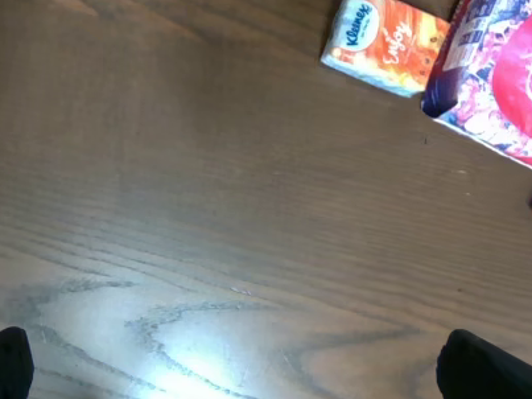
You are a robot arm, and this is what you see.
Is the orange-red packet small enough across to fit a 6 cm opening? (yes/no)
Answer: no
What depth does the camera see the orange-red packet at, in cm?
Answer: 29.0 cm
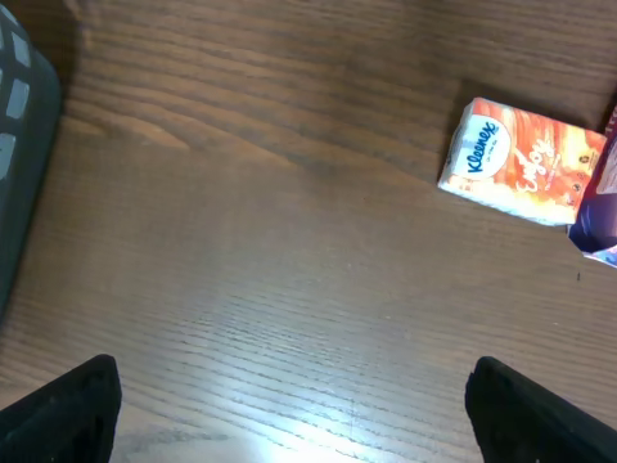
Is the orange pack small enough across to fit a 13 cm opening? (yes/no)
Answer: yes
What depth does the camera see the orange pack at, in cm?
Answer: 22.9 cm
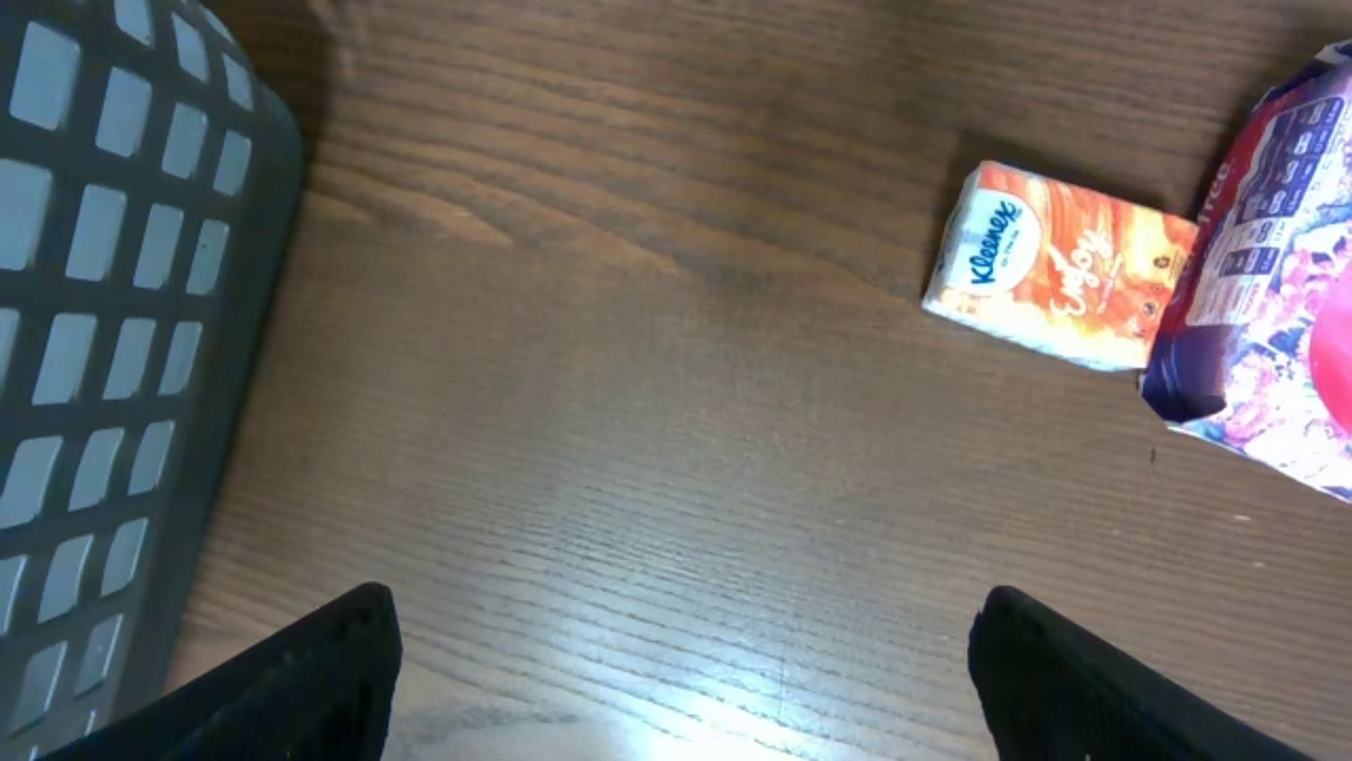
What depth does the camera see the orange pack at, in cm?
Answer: 22.9 cm
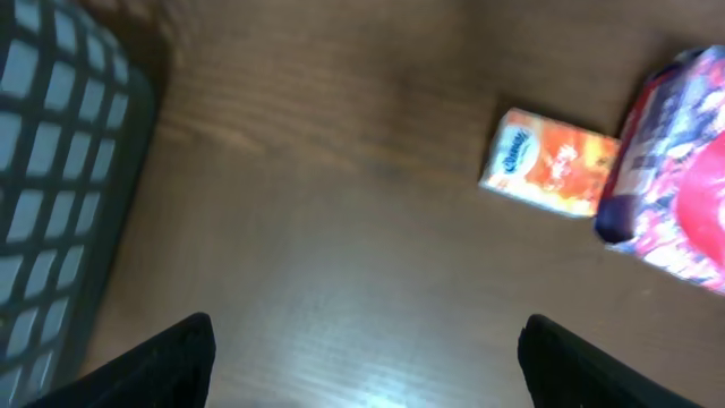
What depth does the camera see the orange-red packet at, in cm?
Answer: 23.8 cm
